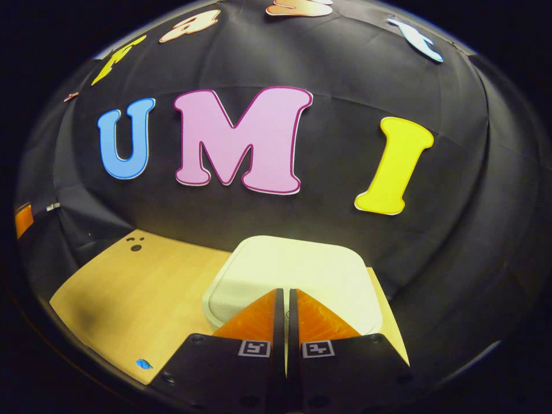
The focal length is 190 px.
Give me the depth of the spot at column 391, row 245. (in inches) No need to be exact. 20 inches
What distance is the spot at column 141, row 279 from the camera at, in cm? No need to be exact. 44 centimeters
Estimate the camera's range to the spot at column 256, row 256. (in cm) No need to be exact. 26 centimeters
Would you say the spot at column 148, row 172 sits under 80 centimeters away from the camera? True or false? True
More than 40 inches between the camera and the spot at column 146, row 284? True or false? False
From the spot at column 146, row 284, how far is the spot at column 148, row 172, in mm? 398 millimeters
